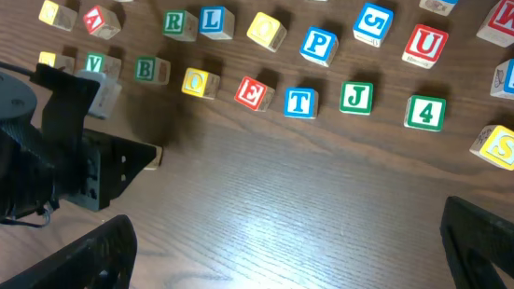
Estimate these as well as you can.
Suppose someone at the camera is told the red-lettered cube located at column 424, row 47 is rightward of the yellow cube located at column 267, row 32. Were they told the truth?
Yes
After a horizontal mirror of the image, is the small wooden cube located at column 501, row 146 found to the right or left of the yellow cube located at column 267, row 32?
Left
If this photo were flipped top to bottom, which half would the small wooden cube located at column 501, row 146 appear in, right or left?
Right
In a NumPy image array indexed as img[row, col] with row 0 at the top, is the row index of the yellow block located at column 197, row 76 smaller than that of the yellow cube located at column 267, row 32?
No
